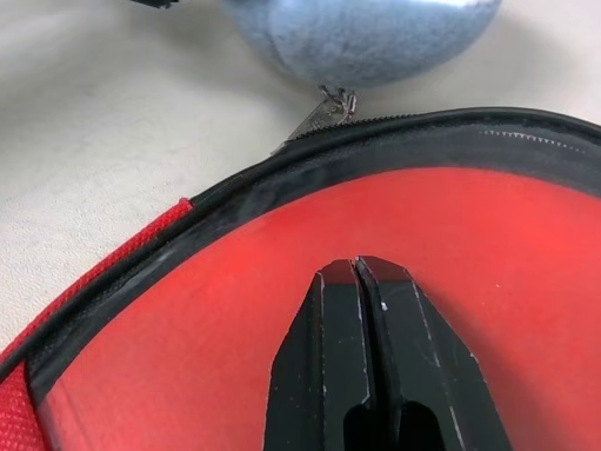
Operator: Could you estimate how much farther point <82, 150> is from the camera than point <158, 435>? (in mm) Say it as you would aloud.
Robot: Sixty-seven millimetres.
Operator: Need depth of point <358, 310> from the camera. (in mm) Say it as you would aloud.
Robot: Seventy-six millimetres.
Operator: I'd like to know which is nearer the camera: point <145, 174> or point <92, 68>.
Robot: Point <145, 174>.
